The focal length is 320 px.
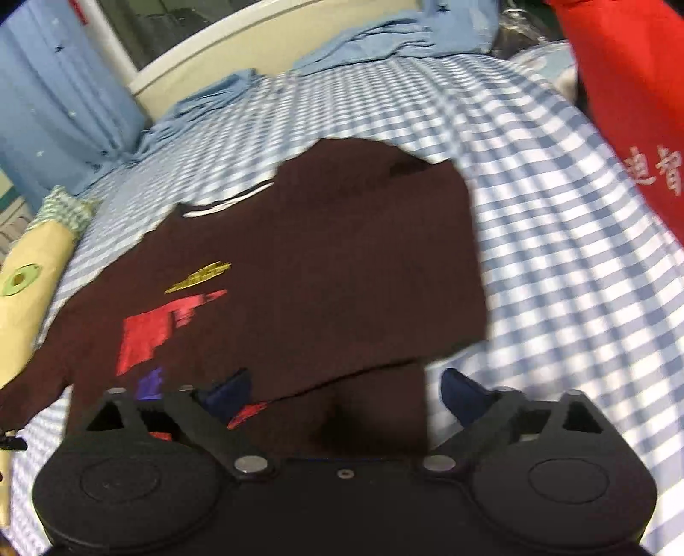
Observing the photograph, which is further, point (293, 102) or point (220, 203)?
point (293, 102)

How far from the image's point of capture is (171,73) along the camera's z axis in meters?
0.86

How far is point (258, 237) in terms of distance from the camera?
37.8 cm

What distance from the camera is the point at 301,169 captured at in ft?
1.30

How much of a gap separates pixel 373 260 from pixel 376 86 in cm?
52.5

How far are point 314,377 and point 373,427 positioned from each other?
0.204 ft

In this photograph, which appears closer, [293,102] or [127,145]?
[293,102]

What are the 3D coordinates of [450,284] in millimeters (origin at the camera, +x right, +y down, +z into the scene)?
(78, -9, 231)

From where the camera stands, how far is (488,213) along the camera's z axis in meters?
0.31

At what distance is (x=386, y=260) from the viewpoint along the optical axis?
0.27 m

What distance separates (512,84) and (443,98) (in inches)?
6.02

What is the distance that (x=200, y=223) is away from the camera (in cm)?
46.8

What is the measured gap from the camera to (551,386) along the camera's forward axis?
197 mm

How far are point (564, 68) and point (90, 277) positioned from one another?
42.75 inches

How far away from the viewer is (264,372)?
270mm

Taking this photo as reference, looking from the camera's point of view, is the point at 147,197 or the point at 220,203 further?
the point at 147,197

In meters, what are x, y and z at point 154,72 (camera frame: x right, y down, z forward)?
(-0.741, -0.858, 0.840)

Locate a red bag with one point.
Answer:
(628, 98)
